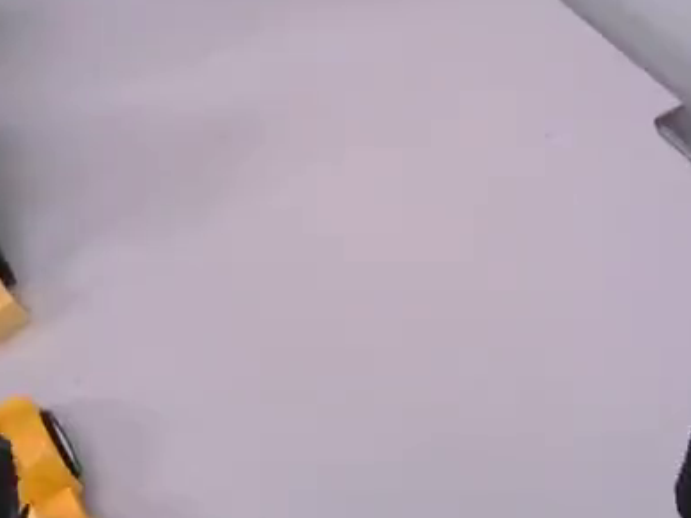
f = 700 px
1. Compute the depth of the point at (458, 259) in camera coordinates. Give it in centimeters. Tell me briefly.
32.3 cm, roughly.
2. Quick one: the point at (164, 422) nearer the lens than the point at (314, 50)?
Yes.
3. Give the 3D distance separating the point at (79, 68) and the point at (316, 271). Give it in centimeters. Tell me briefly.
approx 18.3 cm
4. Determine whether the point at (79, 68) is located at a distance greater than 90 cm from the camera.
No.
